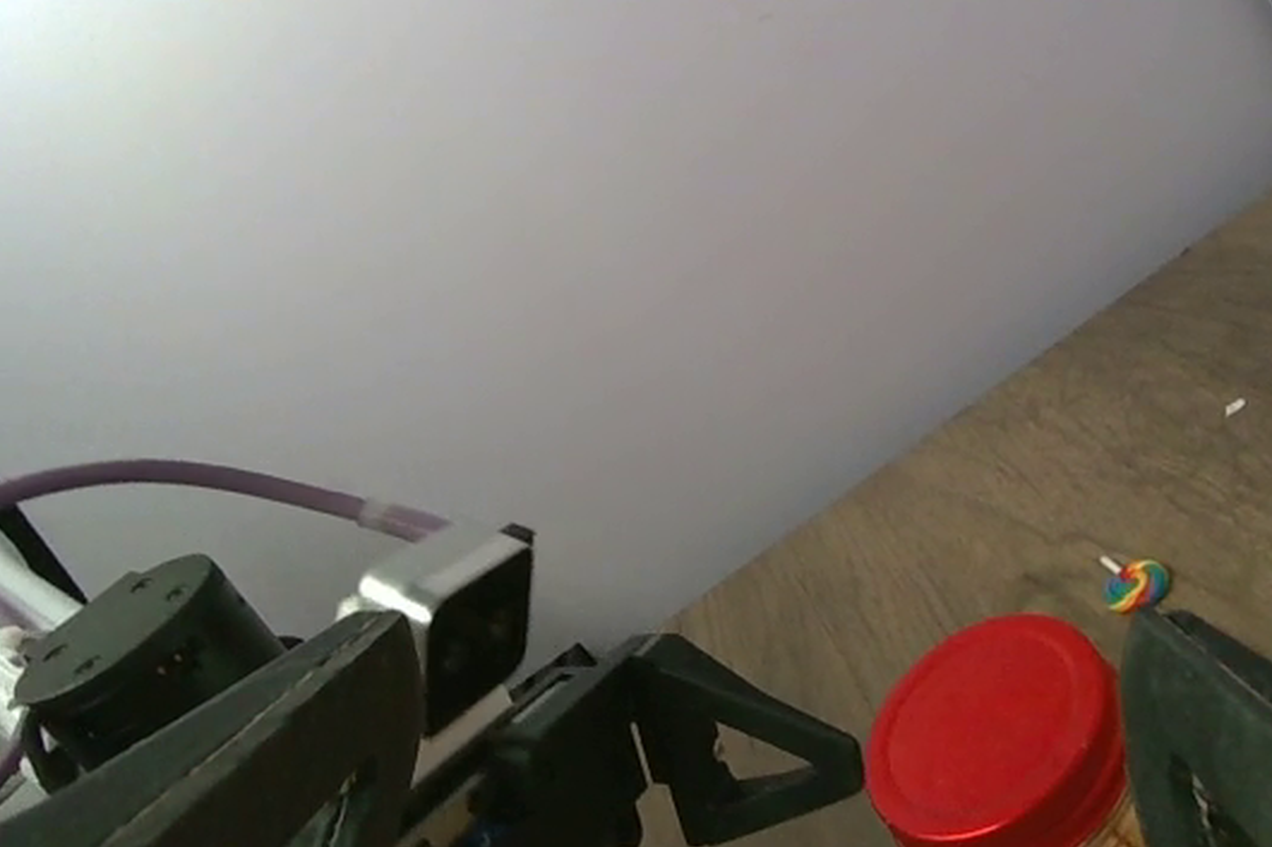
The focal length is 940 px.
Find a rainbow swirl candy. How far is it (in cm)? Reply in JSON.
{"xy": [1143, 581], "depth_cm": 39.4}
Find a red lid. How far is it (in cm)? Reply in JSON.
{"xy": [999, 737], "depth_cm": 20.6}
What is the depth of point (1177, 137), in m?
0.711
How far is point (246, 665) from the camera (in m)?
0.269
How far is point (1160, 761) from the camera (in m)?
0.087
